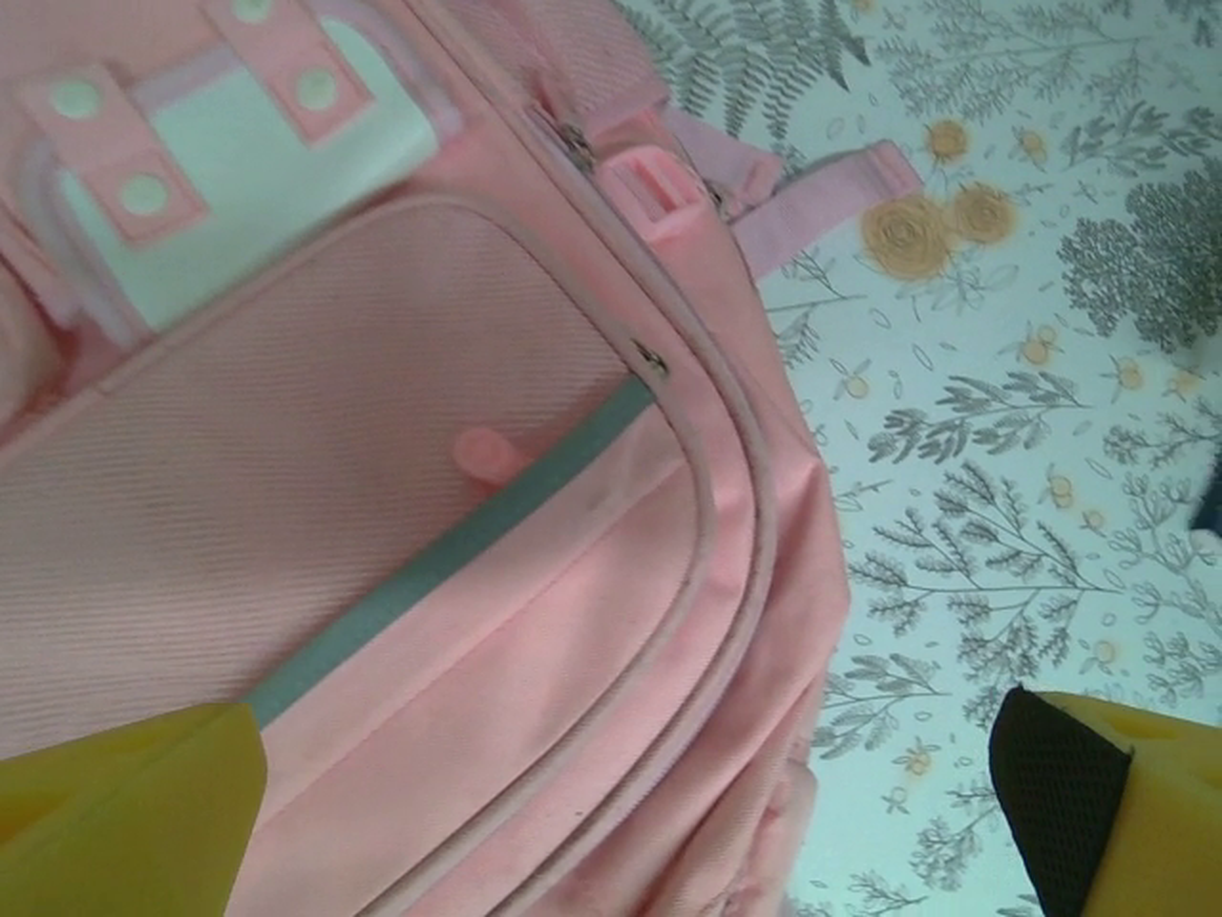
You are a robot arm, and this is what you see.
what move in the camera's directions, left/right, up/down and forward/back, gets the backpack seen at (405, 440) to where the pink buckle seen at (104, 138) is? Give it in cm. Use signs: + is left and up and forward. 9.0, 8.7, 1.0
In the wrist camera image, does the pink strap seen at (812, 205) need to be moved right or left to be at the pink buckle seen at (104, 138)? left
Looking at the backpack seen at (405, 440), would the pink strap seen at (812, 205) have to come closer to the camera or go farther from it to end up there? closer
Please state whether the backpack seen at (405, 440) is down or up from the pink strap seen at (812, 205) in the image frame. down
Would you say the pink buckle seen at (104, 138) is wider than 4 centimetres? no
